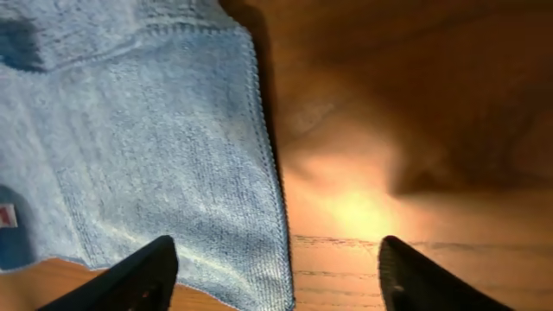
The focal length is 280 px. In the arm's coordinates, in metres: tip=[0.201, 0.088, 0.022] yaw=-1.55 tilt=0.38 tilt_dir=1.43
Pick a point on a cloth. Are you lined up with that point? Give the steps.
Cloth: pixel (136, 163)
Where the gripper would land: (303, 205)
Gap right in the image ≈ -0.098 m
Gap up in the image ≈ 0.004 m
Image right, in the arm's axes = (cos(yaw), sin(yaw)) = (cos(-1.55), sin(-1.55)) = (0.021, -1.000)
Image up, in the arm's axes = (-sin(yaw), cos(yaw)) = (1.000, 0.021)
Move = gap right × image right + gap up × image up = -0.098 × (0.021, -1.000) + 0.004 × (1.000, 0.021) = (0.002, 0.098) m
Goal = tip + move = (0.201, 0.088) + (0.002, 0.098) = (0.203, 0.186) m
Length of the move = √(0.002² + 0.098²) = 0.098 m
Lined up (within 0.02 m)? 0.098 ≥ 0.02, so no
